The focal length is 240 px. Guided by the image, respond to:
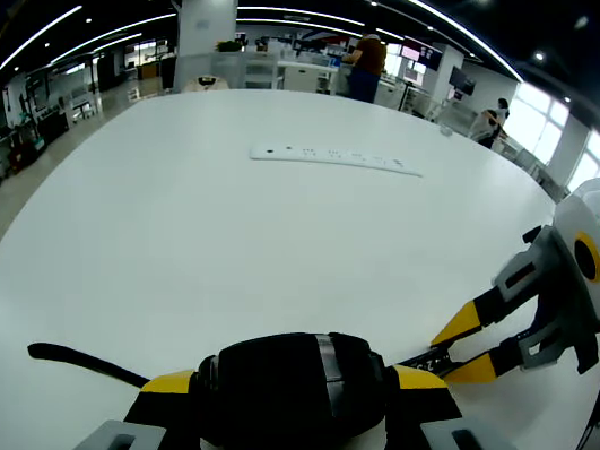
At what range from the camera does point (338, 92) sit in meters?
2.832

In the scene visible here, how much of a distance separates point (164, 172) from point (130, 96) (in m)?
5.275

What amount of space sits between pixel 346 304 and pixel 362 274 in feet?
0.123

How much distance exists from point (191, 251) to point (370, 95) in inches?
117.40

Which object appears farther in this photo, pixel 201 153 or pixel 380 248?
pixel 201 153

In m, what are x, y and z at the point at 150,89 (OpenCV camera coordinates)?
(-3.129, -2.993, 3.793)

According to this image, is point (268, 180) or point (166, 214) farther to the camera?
point (268, 180)

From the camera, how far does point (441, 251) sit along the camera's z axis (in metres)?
0.249

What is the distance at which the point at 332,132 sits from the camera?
1.565ft

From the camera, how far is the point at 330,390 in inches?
2.56

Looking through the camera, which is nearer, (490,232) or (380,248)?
(380,248)

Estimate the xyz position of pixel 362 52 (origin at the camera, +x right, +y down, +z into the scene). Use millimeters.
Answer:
(684, -2001, 2161)

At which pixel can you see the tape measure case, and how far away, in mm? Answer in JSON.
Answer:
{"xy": [289, 407], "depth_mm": 62}

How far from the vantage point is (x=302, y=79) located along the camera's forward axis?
263.9cm

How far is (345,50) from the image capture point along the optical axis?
14.867 ft

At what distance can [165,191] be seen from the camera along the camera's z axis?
260 millimetres

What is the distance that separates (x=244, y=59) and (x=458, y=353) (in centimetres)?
160.5

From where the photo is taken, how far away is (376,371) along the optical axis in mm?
79
